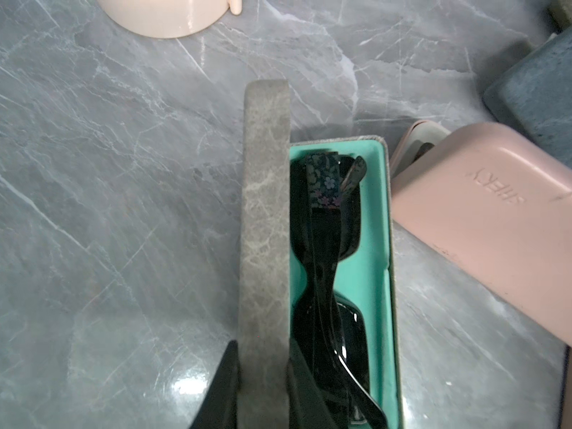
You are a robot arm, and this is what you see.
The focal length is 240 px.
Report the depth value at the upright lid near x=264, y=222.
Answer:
Its depth is about 0.084 m.
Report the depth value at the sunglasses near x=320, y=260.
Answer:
Its depth is about 0.131 m.
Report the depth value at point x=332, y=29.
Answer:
Its depth is about 0.201 m.
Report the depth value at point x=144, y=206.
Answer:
Its depth is about 0.164 m.
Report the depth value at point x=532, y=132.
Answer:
Its depth is about 0.179 m.
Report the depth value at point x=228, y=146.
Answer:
Its depth is about 0.177 m.
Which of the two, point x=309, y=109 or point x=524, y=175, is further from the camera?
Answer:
Probably point x=309, y=109.
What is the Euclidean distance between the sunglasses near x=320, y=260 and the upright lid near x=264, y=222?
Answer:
It comes to 0.058 m.
